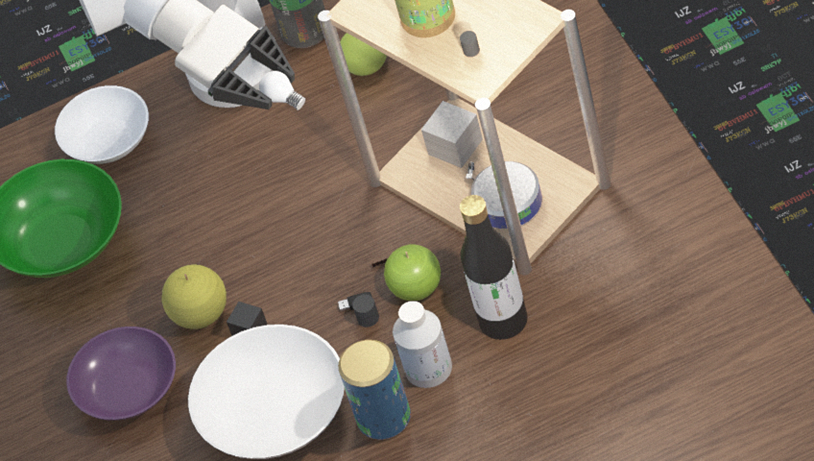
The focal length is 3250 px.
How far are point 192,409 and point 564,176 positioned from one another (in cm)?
55.5

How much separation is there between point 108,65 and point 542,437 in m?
1.593

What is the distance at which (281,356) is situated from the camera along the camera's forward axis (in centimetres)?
394.8

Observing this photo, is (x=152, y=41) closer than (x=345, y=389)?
No

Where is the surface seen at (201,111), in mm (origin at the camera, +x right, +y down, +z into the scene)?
(-268, -154, 4225)

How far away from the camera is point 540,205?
13.167 feet

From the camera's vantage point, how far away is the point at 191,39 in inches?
147.69

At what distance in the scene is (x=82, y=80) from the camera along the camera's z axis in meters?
5.189

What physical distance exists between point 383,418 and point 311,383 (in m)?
0.137

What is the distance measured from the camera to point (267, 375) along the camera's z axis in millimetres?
3948

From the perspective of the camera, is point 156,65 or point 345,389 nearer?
point 345,389

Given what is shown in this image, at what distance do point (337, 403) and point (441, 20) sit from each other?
0.474m

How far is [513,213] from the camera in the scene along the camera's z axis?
387.7 cm

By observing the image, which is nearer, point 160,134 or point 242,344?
point 242,344

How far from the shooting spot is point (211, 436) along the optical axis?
12.725ft

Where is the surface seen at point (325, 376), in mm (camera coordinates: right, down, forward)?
(-98, 175, 3915)

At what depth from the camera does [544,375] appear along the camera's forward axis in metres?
3.881
